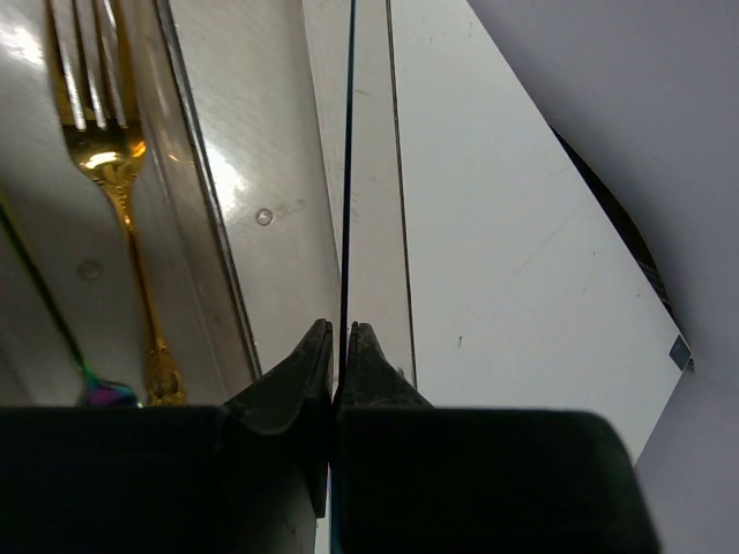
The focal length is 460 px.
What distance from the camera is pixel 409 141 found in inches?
10.20

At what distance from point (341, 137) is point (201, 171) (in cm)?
7.3

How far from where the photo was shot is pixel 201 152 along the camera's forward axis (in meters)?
0.194

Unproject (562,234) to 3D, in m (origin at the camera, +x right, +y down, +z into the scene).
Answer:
(0.172, -0.040, 0.384)

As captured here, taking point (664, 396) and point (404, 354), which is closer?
point (404, 354)

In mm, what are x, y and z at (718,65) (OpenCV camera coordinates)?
(175, -106, 219)

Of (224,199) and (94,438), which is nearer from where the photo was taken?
(94,438)

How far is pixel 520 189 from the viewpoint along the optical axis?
0.332m

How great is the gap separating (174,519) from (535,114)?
34.0 cm

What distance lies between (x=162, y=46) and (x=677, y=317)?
0.708m

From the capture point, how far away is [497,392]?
0.400 metres

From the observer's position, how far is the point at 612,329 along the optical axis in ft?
1.657

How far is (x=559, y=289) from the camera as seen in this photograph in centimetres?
41.0

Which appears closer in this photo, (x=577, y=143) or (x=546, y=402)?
(x=577, y=143)

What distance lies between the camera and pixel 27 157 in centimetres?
16.1

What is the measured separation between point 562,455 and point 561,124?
0.356m

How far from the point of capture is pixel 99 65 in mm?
163
